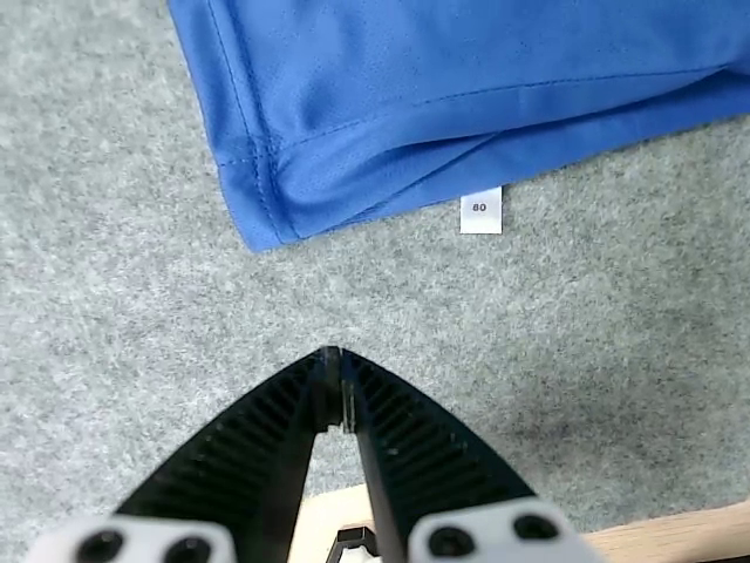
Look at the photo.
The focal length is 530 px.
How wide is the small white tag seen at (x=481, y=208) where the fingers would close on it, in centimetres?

Just about 1.4 cm.

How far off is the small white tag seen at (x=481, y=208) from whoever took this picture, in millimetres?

190 mm.

